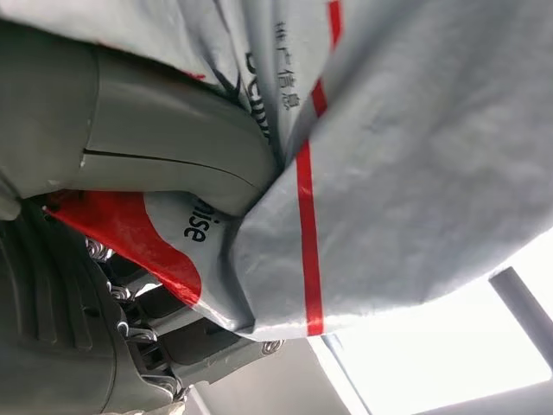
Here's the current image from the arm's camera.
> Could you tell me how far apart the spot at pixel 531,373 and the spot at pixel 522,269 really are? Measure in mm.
478 mm
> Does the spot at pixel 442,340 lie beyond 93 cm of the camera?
yes
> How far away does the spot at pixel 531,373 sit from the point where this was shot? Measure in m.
1.764 m
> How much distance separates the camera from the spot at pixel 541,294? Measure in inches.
69.2 in
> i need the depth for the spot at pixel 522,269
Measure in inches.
70.3 in
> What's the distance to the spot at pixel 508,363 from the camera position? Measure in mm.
1813 mm
